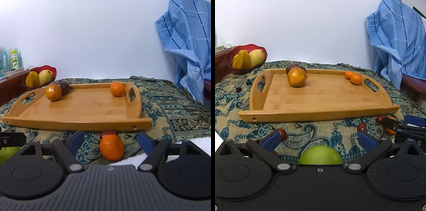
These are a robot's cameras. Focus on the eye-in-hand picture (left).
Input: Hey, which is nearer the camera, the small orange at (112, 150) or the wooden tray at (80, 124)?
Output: The small orange.
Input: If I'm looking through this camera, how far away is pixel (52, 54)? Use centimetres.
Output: Approx. 76.0 cm.
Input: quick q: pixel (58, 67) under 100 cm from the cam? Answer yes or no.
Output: Yes.
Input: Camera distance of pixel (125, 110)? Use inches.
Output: Approx. 11.1 in.
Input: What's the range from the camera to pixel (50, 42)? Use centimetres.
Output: Approx. 72.6 cm.
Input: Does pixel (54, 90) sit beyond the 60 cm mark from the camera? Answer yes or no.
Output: No.
